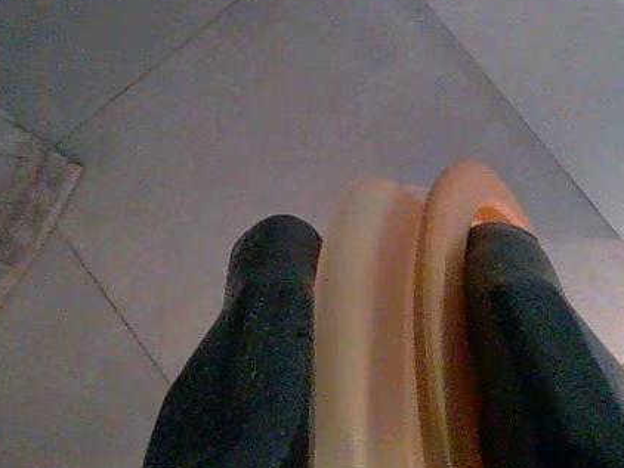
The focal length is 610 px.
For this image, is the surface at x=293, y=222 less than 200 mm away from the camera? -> yes
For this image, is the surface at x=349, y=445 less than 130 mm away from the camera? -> yes
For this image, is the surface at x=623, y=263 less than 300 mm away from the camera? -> no
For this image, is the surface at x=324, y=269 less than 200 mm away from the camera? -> yes
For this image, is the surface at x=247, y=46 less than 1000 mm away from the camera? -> yes
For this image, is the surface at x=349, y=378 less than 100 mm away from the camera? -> yes
